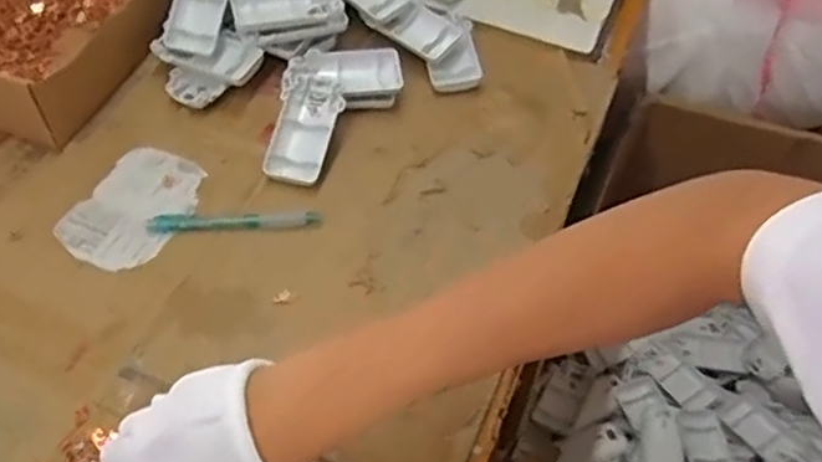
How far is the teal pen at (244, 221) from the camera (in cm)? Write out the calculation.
Edges: (146, 225), (321, 220)
Real size across the line of sight ≈ 13.3 cm
Size in the image = √((321 - 146)² + (225 - 220)²) = 175 px
Focal length ≈ 760 px
Distance from the camera = focal length · real size / size in the image = 760 · 13.3 / 175 = 57.8 cm
